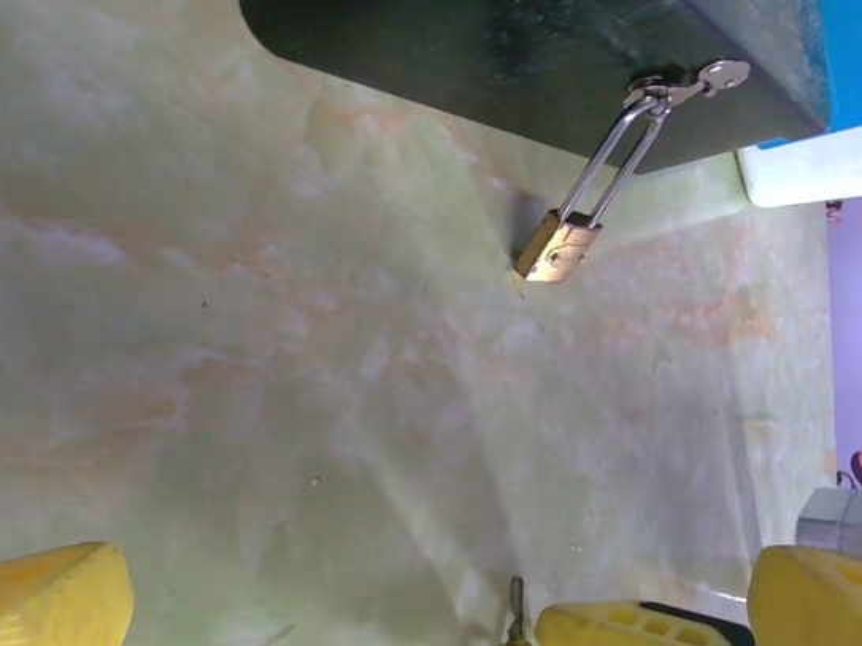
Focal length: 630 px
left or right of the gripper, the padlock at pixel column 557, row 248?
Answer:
Right
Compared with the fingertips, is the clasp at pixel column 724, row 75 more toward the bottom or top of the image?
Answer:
Top
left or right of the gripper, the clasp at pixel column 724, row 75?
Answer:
Right
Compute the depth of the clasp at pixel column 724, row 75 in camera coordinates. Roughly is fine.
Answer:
19 cm
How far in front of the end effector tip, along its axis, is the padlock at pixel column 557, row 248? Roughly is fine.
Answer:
15 cm
